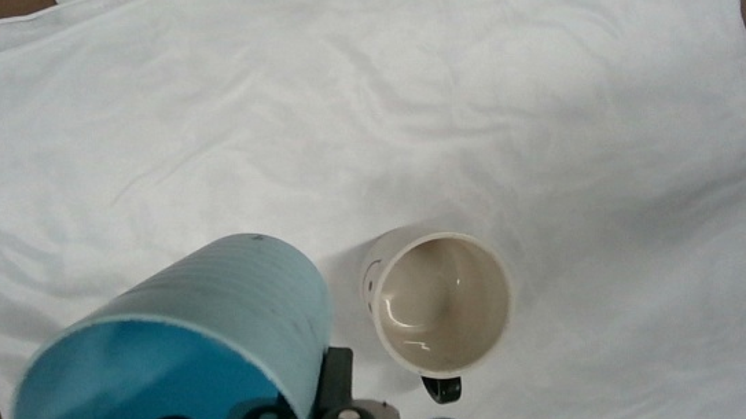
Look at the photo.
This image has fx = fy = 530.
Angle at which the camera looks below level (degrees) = 78
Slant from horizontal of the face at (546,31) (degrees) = 1
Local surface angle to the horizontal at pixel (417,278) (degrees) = 1
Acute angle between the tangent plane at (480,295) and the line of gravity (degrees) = 5
